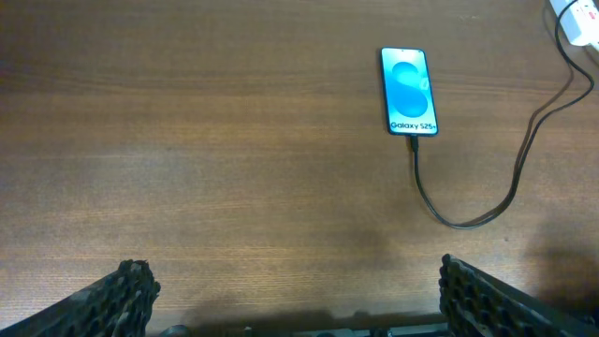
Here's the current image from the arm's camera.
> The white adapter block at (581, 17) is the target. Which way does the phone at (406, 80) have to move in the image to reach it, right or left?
right
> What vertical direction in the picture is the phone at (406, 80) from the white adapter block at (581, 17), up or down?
down
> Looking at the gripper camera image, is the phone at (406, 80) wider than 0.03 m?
yes
